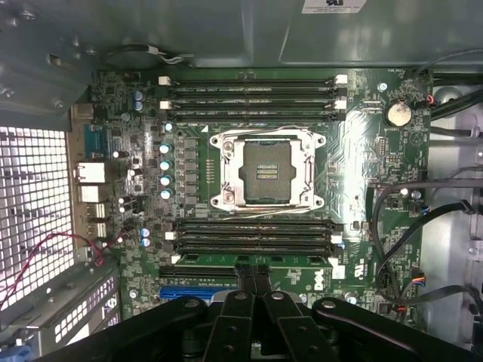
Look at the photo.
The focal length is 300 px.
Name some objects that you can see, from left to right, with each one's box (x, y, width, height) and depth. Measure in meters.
red wire: [0, 232, 109, 79], 0.275 m
green computer motherboard: [85, 67, 345, 252], 0.268 m
black cable: [102, 44, 82, 22], 0.215 m
black cable: [371, 179, 112, 133], 0.261 m
black cable: [376, 202, 92, 81], 0.259 m
black cable: [413, 48, 70, 50], 0.214 m
black cable: [430, 127, 53, 11], 0.270 m
black cable: [431, 90, 52, 31], 0.261 m
black cable: [432, 76, 51, 11], 0.260 m
black cable: [434, 71, 49, 10], 0.255 m

